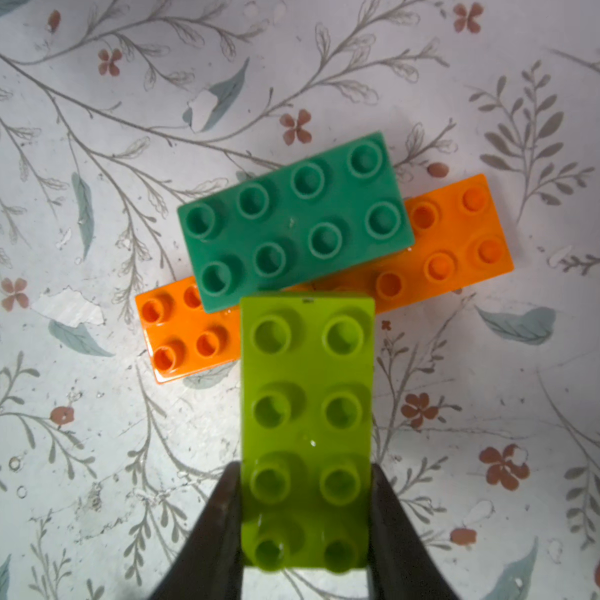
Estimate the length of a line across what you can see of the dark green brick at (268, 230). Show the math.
Actual span ≈ 6.7 cm
Endpoints: (189, 257), (398, 188)
Apparent span = √((398 − 189)² + (257 − 188)²) = 220 px
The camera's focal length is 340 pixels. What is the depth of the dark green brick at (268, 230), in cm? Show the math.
Depth = focal length × actual span / apparent span = 340 × 6.7 / 220 = 10.4 cm
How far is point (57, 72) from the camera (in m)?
0.149
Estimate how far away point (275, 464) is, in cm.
7.9
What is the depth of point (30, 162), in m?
0.149
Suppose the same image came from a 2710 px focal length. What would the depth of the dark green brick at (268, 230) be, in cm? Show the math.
Depth = focal length × actual span / apparent span = 2710 × 6.7 / 220 = 82.5 cm
